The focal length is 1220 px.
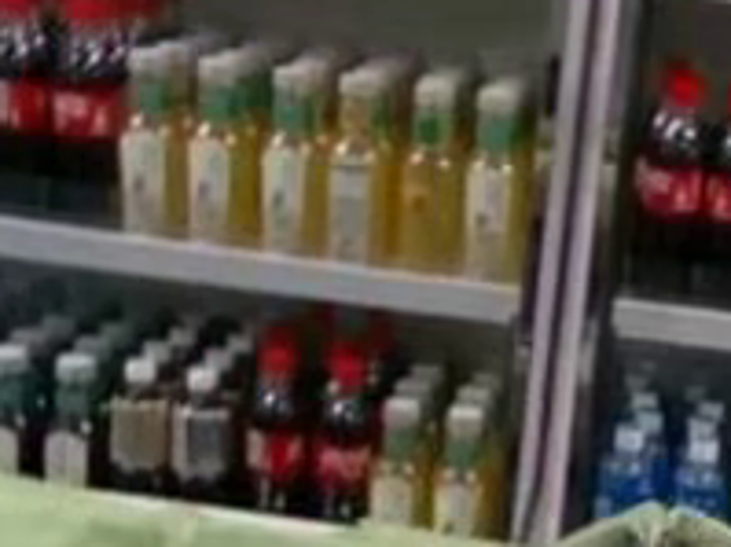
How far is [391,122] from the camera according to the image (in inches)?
52.99

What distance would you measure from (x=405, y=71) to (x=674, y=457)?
518 mm

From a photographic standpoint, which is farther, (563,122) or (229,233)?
(229,233)

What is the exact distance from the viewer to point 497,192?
1.29 meters

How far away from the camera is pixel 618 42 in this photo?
114.2cm

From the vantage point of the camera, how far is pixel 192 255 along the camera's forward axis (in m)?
1.34

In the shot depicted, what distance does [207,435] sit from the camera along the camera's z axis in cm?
139.5

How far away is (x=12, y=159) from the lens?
141.8 cm

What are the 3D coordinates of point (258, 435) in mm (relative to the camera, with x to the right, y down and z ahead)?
(-109, 177, 1382)

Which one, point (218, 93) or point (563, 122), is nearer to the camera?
point (563, 122)

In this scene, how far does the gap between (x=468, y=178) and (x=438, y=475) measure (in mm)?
325

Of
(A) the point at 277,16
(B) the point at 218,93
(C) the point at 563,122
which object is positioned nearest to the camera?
(C) the point at 563,122

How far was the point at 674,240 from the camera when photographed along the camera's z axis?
4.154 ft

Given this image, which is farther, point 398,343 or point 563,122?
point 398,343

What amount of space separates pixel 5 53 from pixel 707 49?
770 millimetres

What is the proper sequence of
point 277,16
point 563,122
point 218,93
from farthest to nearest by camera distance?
point 277,16
point 218,93
point 563,122

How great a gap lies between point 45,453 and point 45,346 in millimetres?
129

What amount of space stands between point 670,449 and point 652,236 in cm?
25.4

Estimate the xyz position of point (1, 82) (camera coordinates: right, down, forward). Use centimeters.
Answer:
(-35.3, -18.9, 139.3)

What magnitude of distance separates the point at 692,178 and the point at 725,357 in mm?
316

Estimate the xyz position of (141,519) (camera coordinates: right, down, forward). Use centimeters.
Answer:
(-8.4, 9.6, 50.3)

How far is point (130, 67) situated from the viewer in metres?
1.37

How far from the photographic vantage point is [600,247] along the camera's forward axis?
1.17 metres
